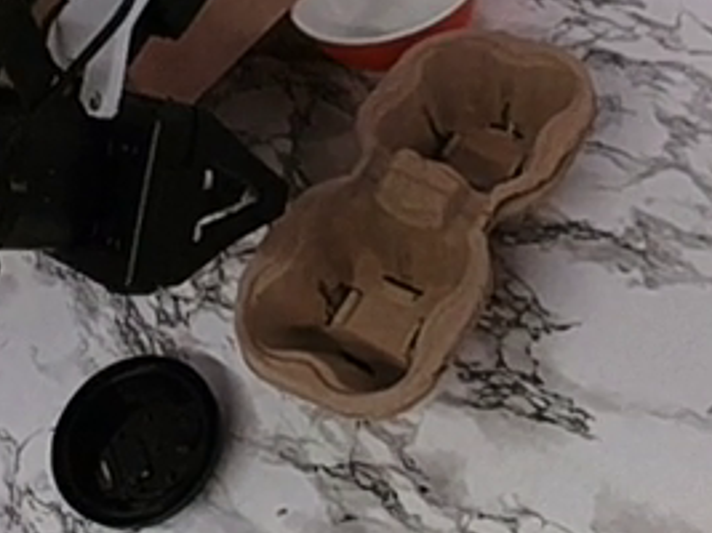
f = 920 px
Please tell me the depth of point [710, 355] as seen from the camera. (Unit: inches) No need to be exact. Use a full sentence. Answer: The distance between the lens and point [710, 355] is 16 inches.
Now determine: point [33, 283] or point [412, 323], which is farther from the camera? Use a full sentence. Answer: Measured from the camera, the farther of point [33, 283] and point [412, 323] is point [33, 283].
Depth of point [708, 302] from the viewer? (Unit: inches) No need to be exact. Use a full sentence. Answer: In this image, the depth of point [708, 302] is roughly 16 inches.
